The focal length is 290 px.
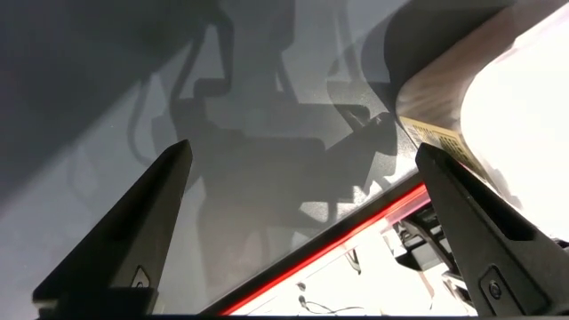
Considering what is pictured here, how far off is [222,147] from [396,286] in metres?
0.973

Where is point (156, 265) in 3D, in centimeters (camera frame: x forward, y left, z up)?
(9.3, 4.0, -3.2)

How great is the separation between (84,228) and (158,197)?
0.443 feet

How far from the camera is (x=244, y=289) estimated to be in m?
0.197

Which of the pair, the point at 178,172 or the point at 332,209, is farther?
the point at 332,209

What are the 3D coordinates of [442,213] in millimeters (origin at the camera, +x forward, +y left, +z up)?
(108, -59, -19)

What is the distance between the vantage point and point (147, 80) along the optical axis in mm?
161

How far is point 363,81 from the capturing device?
157 millimetres

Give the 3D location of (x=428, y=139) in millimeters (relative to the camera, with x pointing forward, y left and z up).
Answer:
(132, -66, 11)

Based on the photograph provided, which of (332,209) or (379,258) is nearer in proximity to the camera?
(332,209)

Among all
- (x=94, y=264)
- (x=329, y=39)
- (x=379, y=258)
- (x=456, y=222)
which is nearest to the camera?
(x=94, y=264)

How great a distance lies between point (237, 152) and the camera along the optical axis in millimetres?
169

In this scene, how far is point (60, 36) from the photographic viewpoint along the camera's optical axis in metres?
0.158

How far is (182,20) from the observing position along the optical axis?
152 mm

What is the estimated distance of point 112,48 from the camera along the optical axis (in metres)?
0.158

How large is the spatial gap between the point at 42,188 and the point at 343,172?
0.188 meters

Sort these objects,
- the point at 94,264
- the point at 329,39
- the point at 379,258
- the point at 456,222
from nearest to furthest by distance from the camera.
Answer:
the point at 94,264
the point at 456,222
the point at 329,39
the point at 379,258

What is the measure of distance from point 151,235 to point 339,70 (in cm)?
12.0

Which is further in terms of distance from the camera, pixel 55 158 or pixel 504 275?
pixel 55 158

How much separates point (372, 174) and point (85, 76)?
173mm

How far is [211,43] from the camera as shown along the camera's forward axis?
0.506ft

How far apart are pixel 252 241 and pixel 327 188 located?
0.060 m

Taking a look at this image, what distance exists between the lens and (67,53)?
161 millimetres
